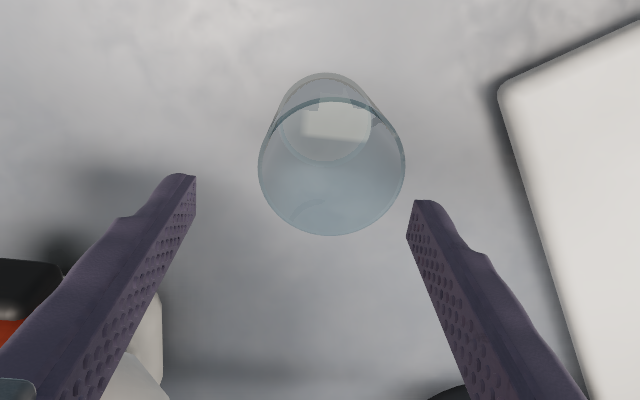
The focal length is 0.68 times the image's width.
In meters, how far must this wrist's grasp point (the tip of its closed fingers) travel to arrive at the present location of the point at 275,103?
0.125

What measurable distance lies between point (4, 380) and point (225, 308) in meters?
0.275

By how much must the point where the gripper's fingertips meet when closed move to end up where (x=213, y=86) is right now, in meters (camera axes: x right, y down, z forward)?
(-0.059, -0.072, 0.101)

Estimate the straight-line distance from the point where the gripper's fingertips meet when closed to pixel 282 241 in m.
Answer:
0.151

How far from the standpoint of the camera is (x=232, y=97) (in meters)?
0.272

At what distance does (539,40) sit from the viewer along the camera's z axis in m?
0.262

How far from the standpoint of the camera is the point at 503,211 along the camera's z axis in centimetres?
30.9

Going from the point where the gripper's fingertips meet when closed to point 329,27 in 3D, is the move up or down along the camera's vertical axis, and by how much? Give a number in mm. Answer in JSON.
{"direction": "up", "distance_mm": 103}

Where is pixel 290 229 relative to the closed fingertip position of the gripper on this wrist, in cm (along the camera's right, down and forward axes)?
(-1.5, 1.8, 14.3)

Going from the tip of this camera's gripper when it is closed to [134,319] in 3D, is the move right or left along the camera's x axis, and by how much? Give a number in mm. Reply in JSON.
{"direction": "left", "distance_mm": 39}

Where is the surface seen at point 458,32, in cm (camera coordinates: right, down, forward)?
(8.1, -9.8, 25.9)

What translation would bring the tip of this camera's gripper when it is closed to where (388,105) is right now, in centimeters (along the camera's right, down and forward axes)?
(4.9, -6.2, 10.8)

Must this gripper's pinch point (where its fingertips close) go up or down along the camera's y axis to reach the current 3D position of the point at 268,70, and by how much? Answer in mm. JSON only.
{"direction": "up", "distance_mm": 81}

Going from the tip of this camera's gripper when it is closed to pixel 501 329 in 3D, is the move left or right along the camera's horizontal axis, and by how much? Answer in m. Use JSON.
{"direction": "right", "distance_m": 0.047}

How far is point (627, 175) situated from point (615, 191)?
1.2 centimetres

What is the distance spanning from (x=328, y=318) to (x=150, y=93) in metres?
0.206

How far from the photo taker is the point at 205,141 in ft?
0.929

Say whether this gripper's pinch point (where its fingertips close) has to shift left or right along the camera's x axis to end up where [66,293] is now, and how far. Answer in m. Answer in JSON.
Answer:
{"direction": "left", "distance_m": 0.048}

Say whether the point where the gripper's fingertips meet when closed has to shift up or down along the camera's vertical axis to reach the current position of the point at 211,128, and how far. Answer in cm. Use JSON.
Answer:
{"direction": "up", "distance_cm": 4.8}

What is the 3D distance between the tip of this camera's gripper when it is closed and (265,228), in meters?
0.147
